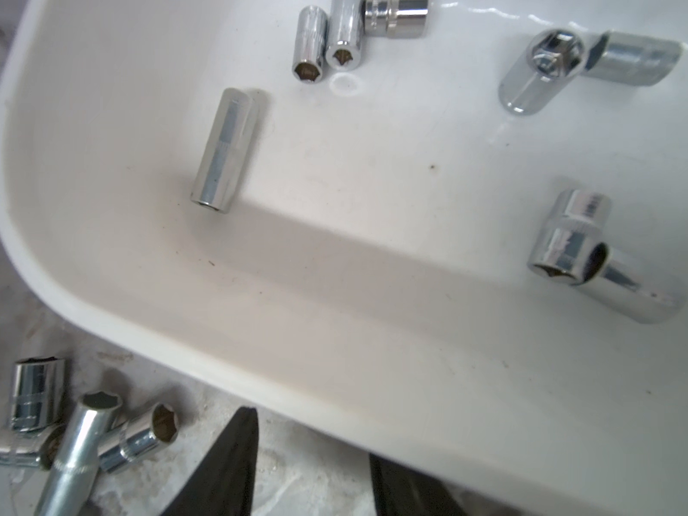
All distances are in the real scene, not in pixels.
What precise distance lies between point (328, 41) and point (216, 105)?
5.7cm

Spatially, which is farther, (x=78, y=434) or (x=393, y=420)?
(x=78, y=434)

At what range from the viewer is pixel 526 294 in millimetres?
122

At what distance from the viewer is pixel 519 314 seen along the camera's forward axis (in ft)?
0.398

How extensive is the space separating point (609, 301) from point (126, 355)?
0.652 ft

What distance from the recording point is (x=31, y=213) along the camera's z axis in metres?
0.066

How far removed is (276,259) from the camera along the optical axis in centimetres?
12.4

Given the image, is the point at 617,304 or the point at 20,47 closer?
the point at 20,47

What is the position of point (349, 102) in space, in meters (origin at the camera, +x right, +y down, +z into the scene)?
(0.002, -0.066, 0.132)

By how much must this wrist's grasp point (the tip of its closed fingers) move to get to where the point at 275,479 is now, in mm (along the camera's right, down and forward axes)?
(-19, 36, 24)

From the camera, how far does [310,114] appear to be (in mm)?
131

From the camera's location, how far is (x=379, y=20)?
0.410ft

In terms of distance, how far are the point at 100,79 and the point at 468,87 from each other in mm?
140

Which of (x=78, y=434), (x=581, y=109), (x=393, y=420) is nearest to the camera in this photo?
(x=393, y=420)

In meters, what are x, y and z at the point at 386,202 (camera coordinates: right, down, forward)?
(0.017, -0.022, 0.127)

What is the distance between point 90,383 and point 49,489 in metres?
0.038

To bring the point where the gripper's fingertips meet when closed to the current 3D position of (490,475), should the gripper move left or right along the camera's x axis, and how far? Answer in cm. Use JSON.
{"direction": "right", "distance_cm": 3.6}

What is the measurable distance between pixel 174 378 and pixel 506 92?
0.184 meters

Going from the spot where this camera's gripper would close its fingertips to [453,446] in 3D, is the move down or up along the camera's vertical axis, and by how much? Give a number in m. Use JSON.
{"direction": "up", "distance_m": 0.017}

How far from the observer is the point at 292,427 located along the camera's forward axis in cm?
12.1

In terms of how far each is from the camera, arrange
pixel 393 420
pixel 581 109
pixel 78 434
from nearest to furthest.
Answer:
pixel 393 420 → pixel 78 434 → pixel 581 109

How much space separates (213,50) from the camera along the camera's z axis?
12.5cm

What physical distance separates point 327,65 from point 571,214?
115 millimetres

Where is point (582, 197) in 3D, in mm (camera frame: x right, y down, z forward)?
(86, -21, 116)

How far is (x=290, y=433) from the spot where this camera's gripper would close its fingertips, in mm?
35

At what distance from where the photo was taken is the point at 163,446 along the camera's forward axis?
4.41 inches

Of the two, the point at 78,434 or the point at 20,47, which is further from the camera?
the point at 78,434
